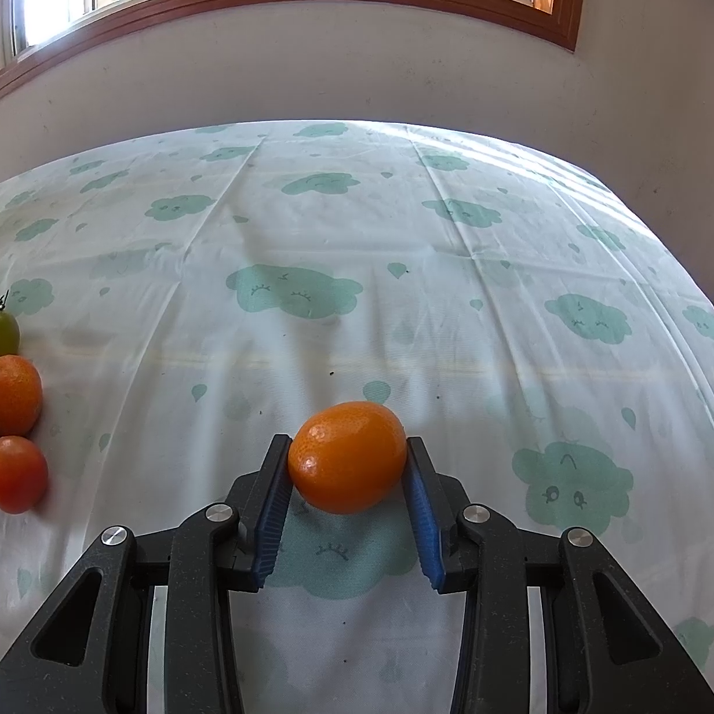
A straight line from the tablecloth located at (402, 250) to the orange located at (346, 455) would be 15.4 centimeters long.
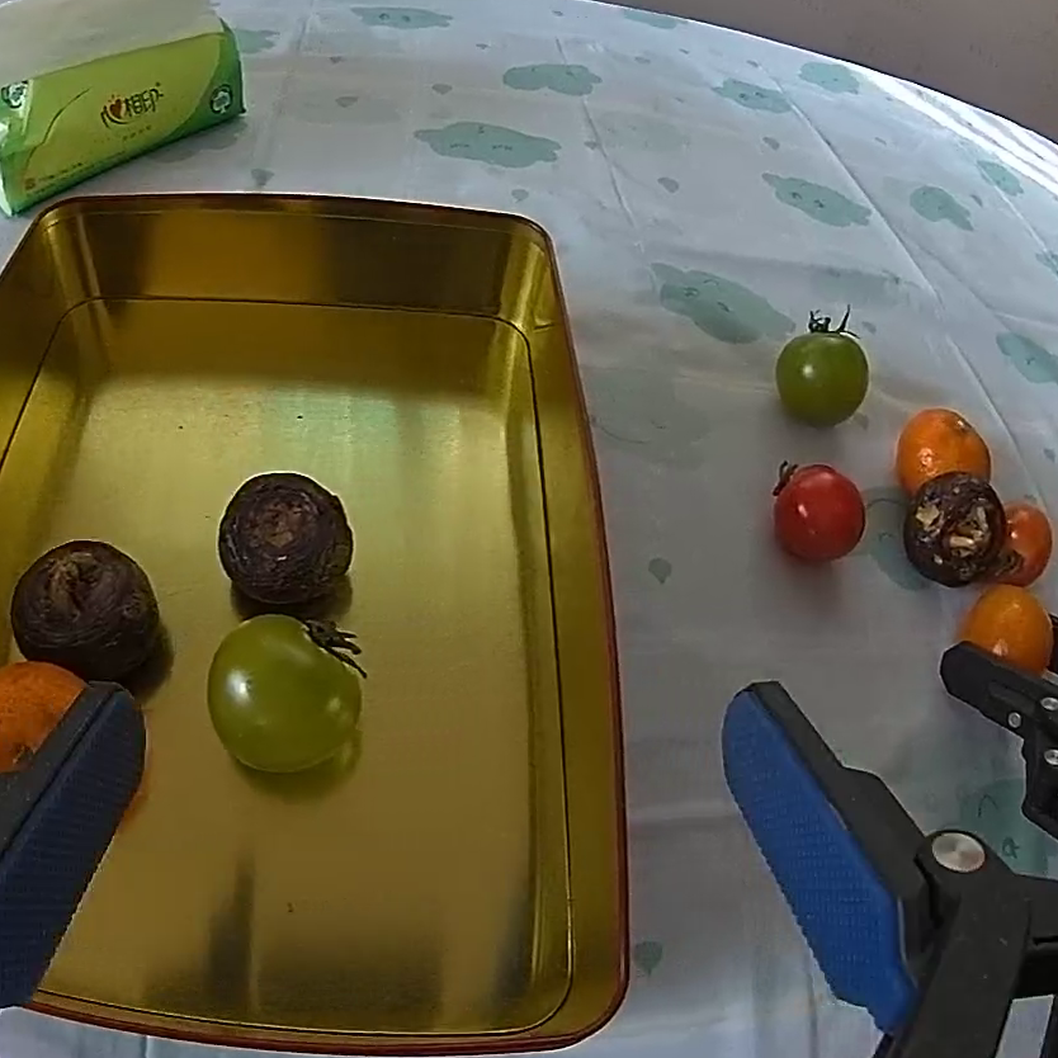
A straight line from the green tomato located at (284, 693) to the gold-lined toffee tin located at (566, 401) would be 10.7 centimeters long.
